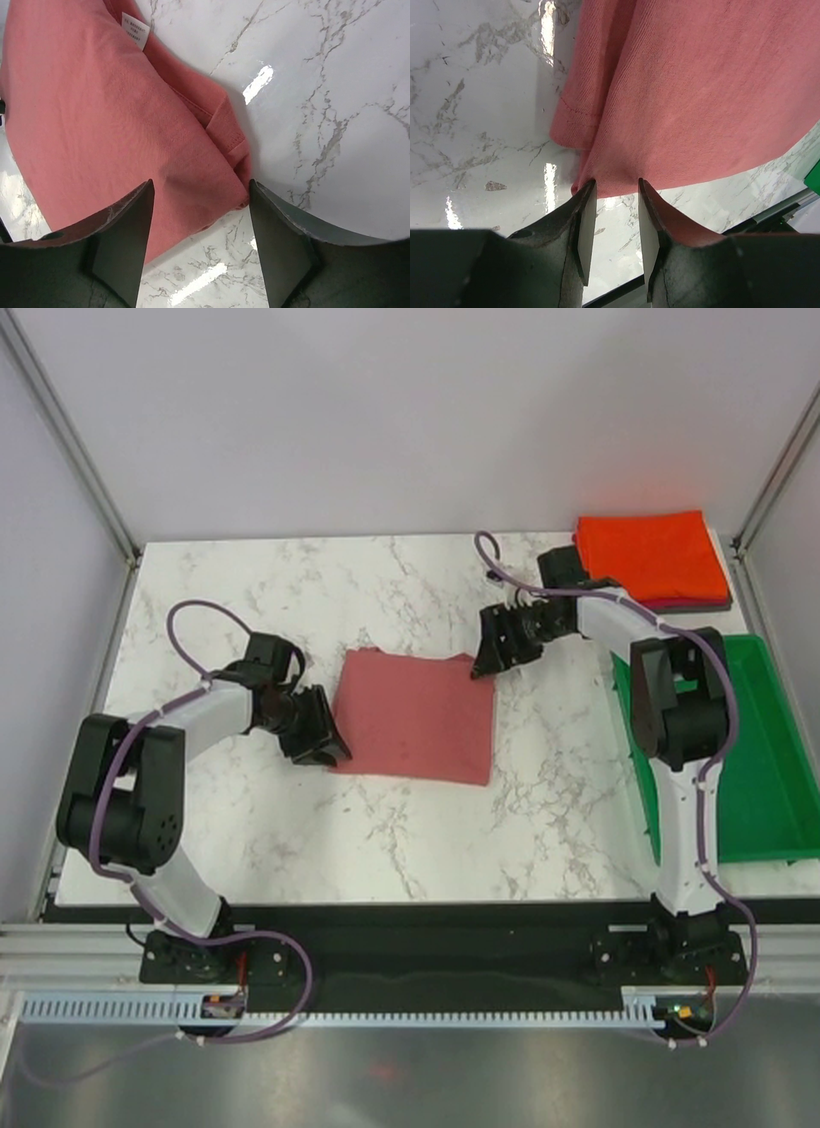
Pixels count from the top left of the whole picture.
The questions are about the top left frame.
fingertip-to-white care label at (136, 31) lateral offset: Left: 4 cm
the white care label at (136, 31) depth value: 18 cm
